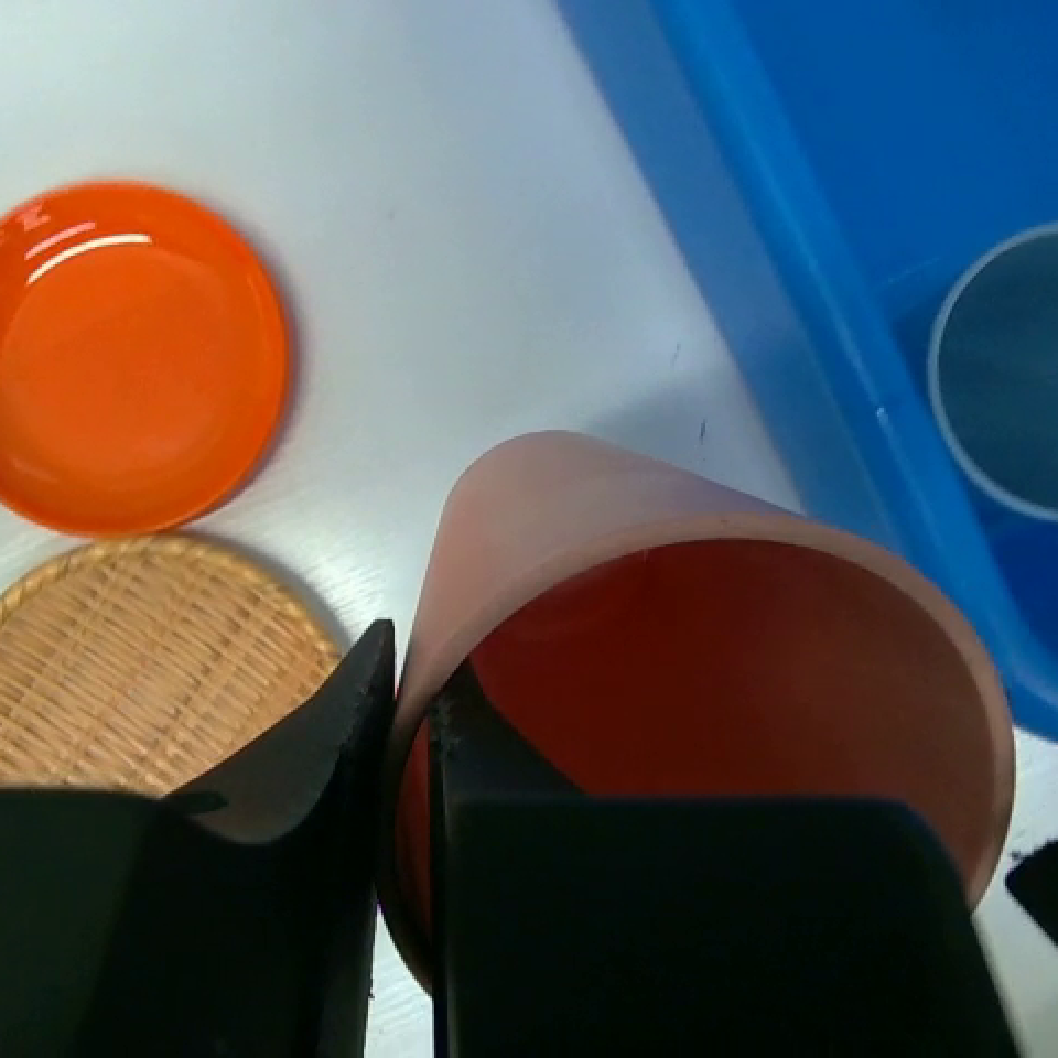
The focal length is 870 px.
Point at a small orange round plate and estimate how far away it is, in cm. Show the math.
Location: (111, 336)
Edge pixels: (112, 184), (112, 534)
Span in pixels = 534 − 184 = 350 px
Real span ≈ 14.8 cm
Distance = focal length × real span / span in pixels = 870 × 14.8 / 350 = 36.8 cm
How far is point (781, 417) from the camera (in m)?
0.336
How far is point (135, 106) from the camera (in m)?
0.379
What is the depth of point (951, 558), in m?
0.234
